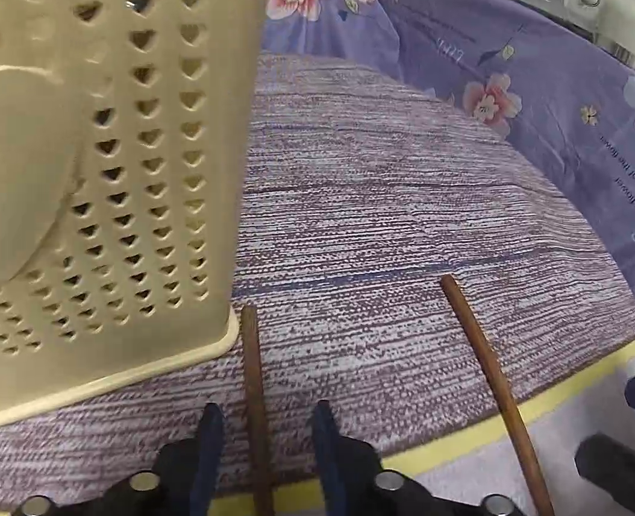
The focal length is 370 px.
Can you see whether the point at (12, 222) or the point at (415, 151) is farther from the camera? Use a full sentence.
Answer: Comparing the point at (12, 222) with the point at (415, 151), the object at greater depth is the point at (415, 151).
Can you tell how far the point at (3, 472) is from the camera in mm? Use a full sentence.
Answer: Relative to the camera, the point at (3, 472) sits at a depth of 81 mm.
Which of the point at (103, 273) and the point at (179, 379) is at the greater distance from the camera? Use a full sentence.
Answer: Looking at the point at (103, 273) and the point at (179, 379), the one further back is the point at (179, 379).
